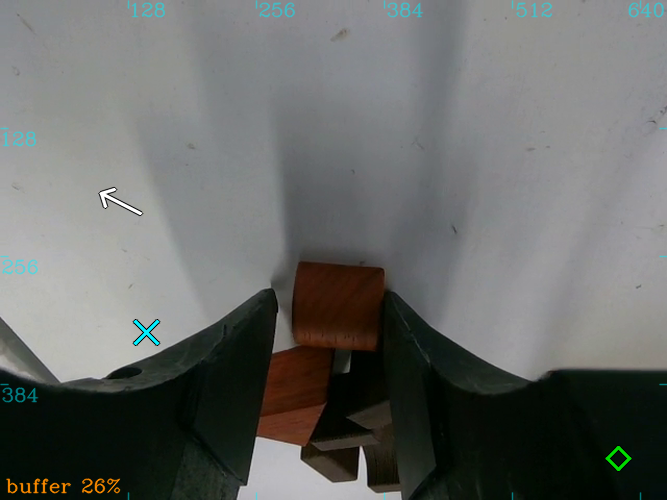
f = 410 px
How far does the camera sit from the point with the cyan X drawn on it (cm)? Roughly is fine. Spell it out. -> Eighteen centimetres.
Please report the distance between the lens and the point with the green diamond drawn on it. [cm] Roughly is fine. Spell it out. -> Three centimetres.
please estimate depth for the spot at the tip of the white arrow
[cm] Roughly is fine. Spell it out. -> Thirteen centimetres.
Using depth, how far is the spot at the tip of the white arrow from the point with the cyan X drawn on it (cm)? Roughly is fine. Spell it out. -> Eight centimetres.
